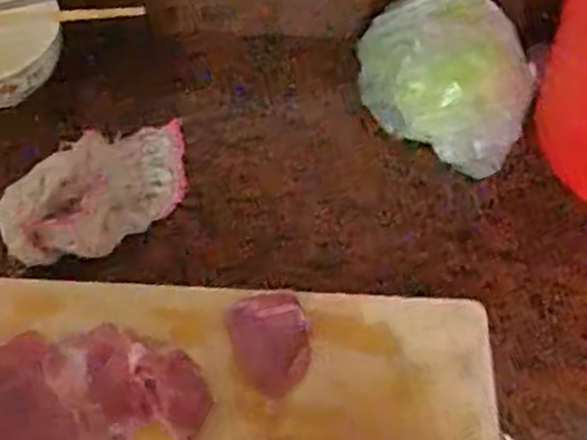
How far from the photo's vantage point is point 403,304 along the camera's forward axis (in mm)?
505

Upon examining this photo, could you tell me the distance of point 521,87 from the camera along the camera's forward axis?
1.890 feet

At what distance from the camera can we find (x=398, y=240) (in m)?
0.571

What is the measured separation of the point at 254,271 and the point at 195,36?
21.1 cm

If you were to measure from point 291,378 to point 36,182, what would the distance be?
21.4 centimetres

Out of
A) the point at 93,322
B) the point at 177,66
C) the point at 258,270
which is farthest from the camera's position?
the point at 177,66

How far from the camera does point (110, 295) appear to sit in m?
0.514

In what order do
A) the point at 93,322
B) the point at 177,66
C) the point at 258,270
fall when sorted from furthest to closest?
the point at 177,66
the point at 258,270
the point at 93,322

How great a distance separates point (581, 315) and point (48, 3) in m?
0.454

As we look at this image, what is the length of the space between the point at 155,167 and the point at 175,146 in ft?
0.084

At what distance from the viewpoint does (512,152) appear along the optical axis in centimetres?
58.6

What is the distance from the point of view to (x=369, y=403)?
1.543 ft

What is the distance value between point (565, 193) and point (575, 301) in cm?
8.5

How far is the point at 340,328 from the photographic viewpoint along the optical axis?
1.622 feet

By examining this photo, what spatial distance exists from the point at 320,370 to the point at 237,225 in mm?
142

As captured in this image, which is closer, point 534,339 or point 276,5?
point 534,339

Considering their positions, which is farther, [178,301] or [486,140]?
[486,140]

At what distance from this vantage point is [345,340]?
49.0 centimetres

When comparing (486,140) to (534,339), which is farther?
(486,140)

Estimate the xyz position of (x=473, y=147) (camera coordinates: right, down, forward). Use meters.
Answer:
(0.131, -0.052, 0.576)

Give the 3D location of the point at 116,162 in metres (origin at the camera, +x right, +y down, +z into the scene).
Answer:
(-0.127, -0.041, 0.571)

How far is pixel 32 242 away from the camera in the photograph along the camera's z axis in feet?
1.754

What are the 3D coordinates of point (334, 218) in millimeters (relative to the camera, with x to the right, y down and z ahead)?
(30, -1, 584)
